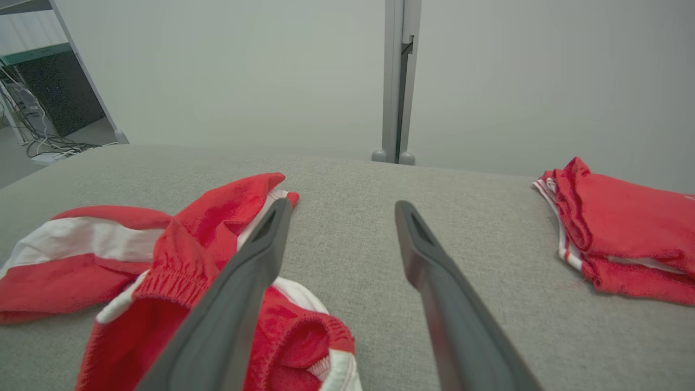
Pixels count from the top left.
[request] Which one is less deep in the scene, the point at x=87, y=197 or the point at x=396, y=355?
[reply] The point at x=396, y=355.
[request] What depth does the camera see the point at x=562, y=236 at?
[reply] 24.5 centimeters.
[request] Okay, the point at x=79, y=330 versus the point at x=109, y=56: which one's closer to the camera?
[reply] The point at x=79, y=330.
